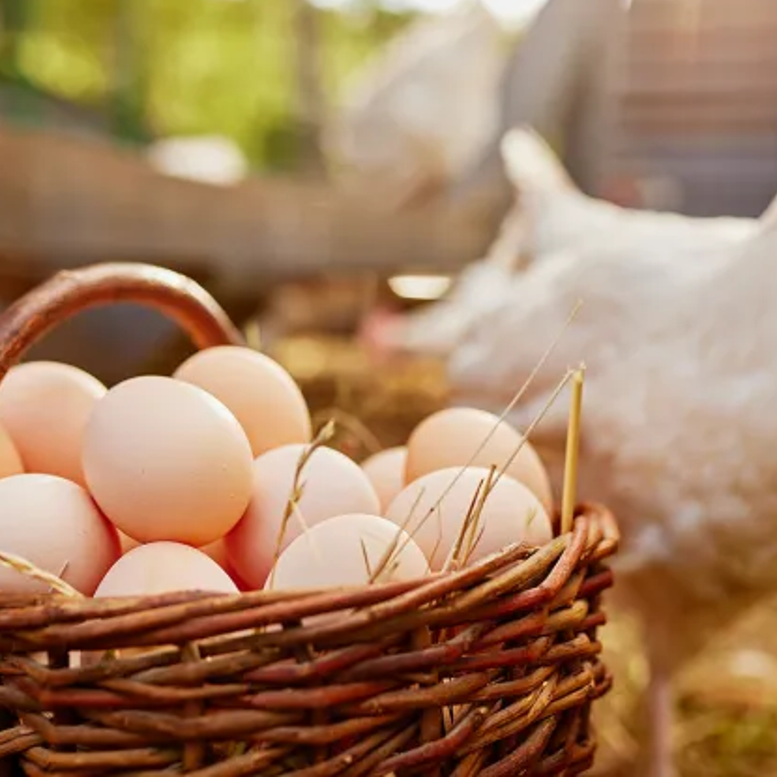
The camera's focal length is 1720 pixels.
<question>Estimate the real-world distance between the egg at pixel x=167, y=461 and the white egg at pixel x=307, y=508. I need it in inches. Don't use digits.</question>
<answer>Two inches.</answer>
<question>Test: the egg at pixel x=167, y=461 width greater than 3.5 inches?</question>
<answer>No.</answer>
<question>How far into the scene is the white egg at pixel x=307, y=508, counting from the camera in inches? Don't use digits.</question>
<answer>Nineteen inches.</answer>
